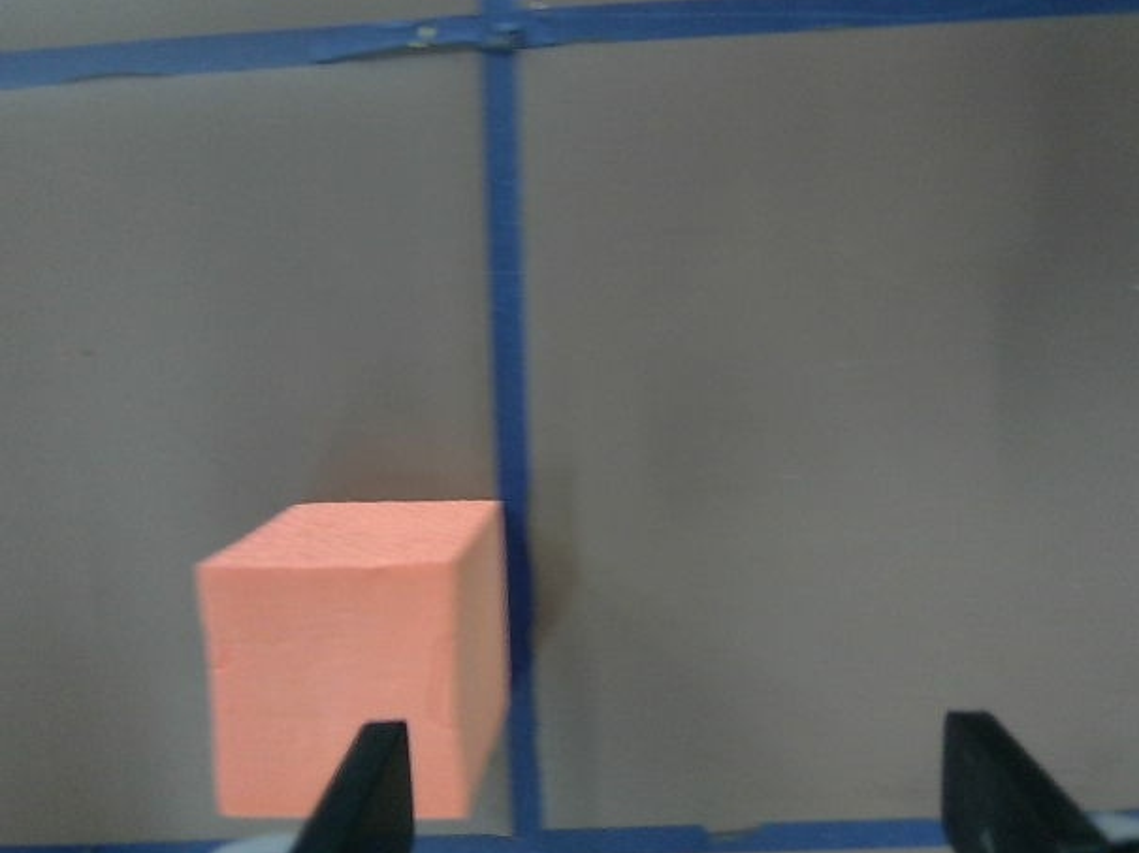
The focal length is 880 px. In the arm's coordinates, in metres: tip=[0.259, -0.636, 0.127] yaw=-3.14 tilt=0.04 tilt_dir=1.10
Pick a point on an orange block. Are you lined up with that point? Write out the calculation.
Orange block: pixel (349, 616)
Where the gripper would land: (650, 540)
Offset right in the image: about -0.077 m
Offset up in the image: about 0.002 m
Image right, in the arm's axes = (cos(yaw), sin(yaw)) = (cos(-3.14), sin(-3.14)) = (-1.000, -0.002)
Image up, in the arm's axes = (-sin(yaw), cos(yaw)) = (0.002, -1.000)
Move = offset right * image right + offset up * image up = -0.077 * (-1.000, -0.002) + 0.002 * (0.002, -1.000) = (0.077, -0.002) m
Goal = tip + move = (0.259, -0.636) + (0.077, -0.002) = (0.336, -0.638) m
Distance to move = sqrt(0.077^2 + (-0.002)^2) = 0.077 m
Lined up (within 0.02 m)? 0.077 >= 0.02, so no
